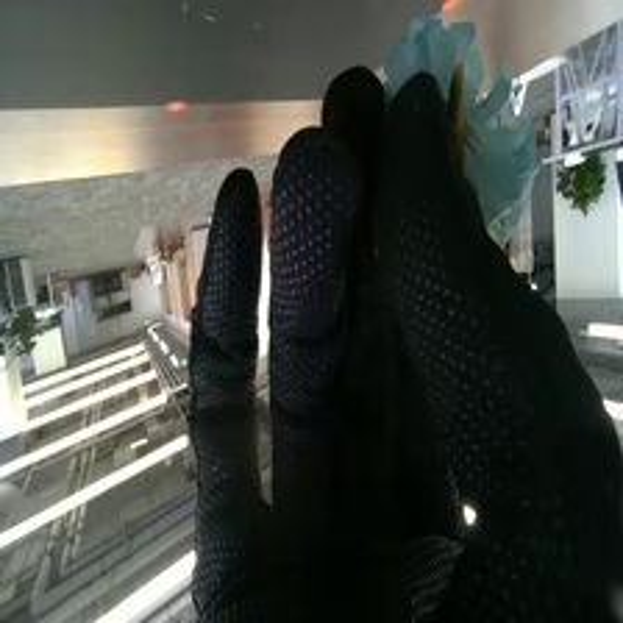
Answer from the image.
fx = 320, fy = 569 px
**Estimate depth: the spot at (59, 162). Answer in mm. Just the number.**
255

